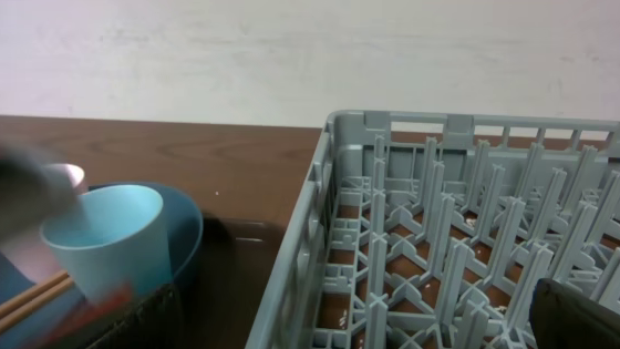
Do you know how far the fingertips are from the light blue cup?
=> 20.5 centimetres
